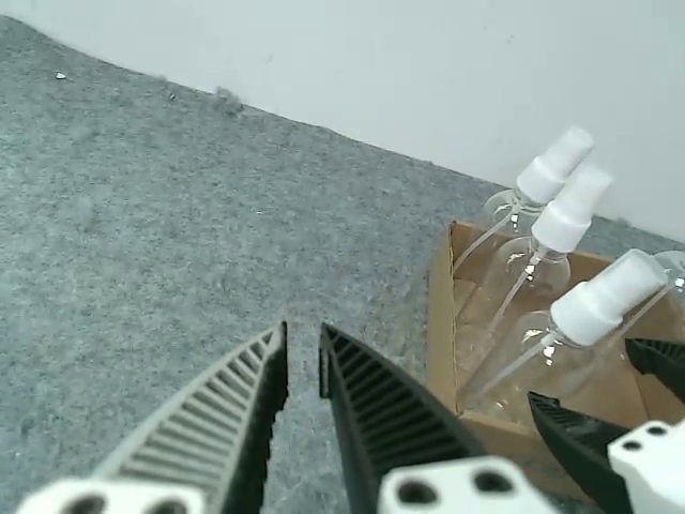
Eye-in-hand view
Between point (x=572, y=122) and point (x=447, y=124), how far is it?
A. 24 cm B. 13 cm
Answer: B
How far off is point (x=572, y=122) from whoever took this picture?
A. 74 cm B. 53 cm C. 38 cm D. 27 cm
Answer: B
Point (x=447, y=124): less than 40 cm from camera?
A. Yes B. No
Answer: B
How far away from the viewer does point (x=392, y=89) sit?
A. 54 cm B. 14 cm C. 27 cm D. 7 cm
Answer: A
